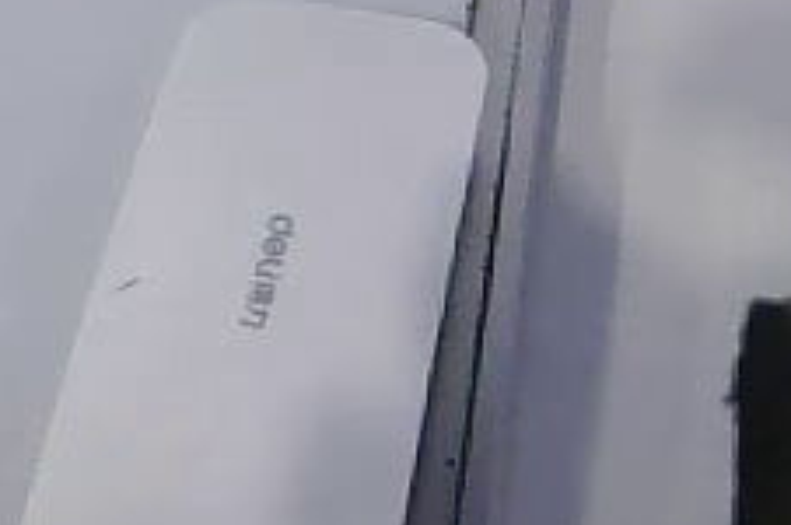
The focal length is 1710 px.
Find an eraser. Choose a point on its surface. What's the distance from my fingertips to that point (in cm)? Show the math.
Where the fingertips would meet: at (296, 419), depth ≈ 12.1 cm
Eraser: at (253, 344), depth ≈ 32.5 cm
Forward = object depth − fingertip depth = 32.5 − 12.1 = 20.4 cm
Right of the fingertips ≈ -1.0 cm
Down from the fingertips ≈ 2.9 cm
Total distance = √(forward² + right² + down²) = √(20.4² + (-1.0)² + 2.9²) = 20.6 cm
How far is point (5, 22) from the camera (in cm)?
41.0
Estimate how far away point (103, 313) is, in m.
0.331
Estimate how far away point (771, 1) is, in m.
0.412
